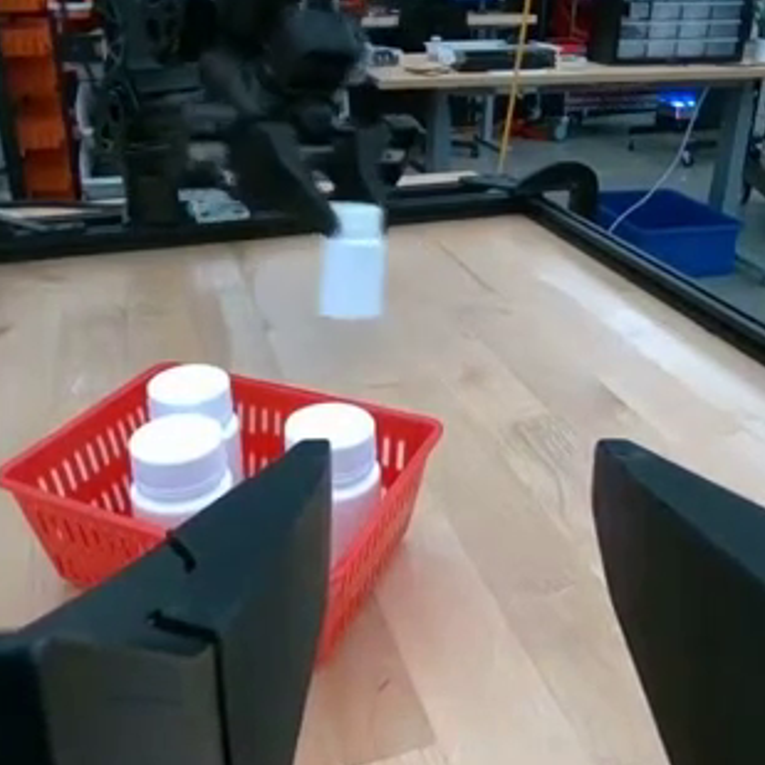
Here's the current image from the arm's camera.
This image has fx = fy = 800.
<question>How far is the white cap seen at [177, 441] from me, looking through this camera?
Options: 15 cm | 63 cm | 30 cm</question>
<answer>30 cm</answer>
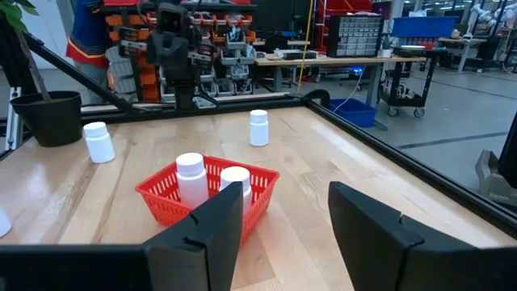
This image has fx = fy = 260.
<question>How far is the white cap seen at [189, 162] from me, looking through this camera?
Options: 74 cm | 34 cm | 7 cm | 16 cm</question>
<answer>34 cm</answer>
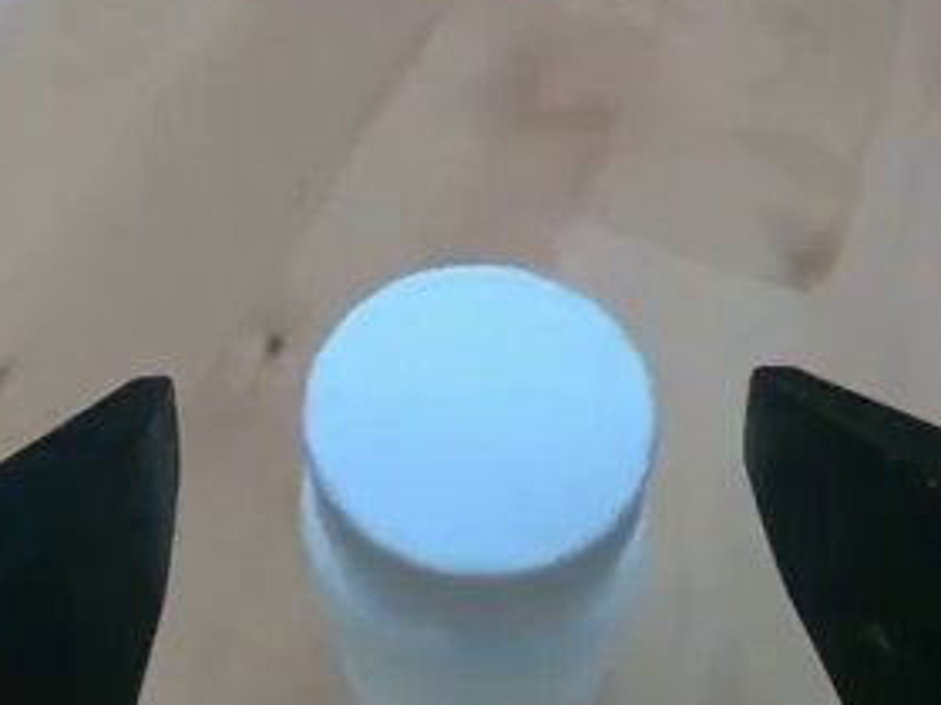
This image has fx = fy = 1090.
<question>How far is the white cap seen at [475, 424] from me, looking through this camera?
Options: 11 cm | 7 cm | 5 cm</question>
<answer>11 cm</answer>
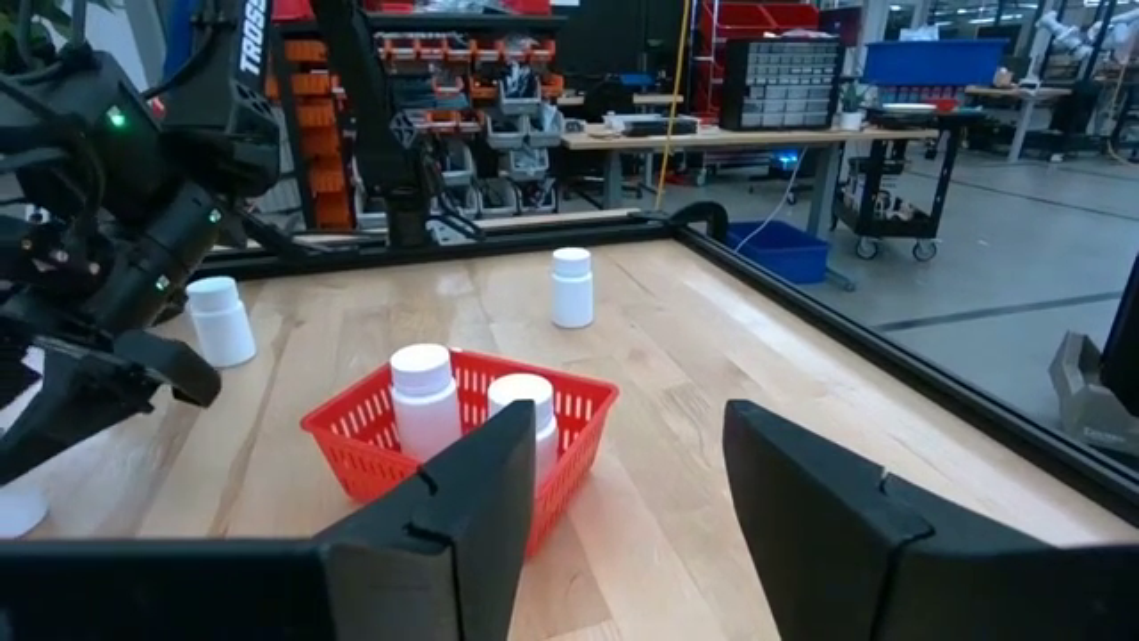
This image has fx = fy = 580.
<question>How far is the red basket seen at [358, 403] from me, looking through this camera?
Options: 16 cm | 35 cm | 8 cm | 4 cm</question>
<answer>35 cm</answer>
